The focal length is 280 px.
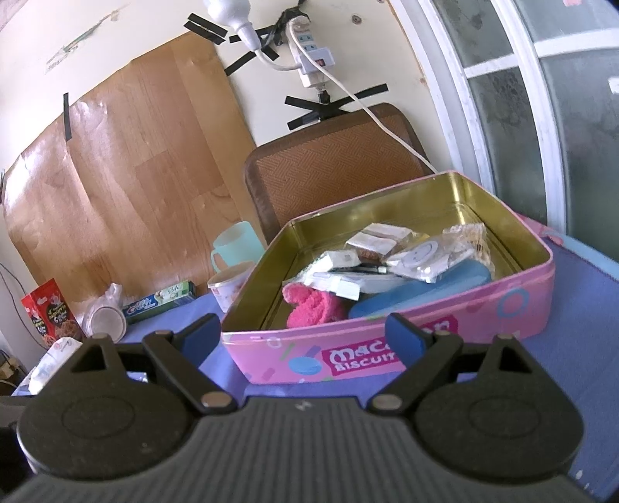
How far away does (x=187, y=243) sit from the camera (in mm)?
589

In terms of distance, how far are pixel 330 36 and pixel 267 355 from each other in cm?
59.5

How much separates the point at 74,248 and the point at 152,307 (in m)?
0.285

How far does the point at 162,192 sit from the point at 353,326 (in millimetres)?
512

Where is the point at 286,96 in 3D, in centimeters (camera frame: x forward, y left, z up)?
(51.7, 3.1, 30.3)

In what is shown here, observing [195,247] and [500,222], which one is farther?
[195,247]

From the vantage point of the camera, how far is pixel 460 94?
482 mm

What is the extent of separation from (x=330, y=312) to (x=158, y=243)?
1.579 ft

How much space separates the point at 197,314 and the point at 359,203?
0.337 metres

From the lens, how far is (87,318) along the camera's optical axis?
460 mm

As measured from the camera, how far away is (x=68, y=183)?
1.664ft

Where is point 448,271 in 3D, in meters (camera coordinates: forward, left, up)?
(0.236, -0.132, -0.021)

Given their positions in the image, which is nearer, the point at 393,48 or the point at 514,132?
the point at 514,132

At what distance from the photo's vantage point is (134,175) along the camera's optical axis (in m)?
0.529

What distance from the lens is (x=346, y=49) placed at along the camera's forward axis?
494mm

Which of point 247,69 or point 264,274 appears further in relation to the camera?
point 247,69

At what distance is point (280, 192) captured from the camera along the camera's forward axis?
545 mm

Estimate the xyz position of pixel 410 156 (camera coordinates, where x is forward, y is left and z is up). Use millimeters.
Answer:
(533, -219, 187)

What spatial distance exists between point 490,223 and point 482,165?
0.310 metres

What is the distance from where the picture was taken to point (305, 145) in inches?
20.64

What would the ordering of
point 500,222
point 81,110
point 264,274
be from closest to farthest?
point 500,222 → point 264,274 → point 81,110

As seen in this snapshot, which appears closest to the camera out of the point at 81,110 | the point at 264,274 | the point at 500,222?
the point at 500,222

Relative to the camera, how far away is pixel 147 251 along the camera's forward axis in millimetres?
585
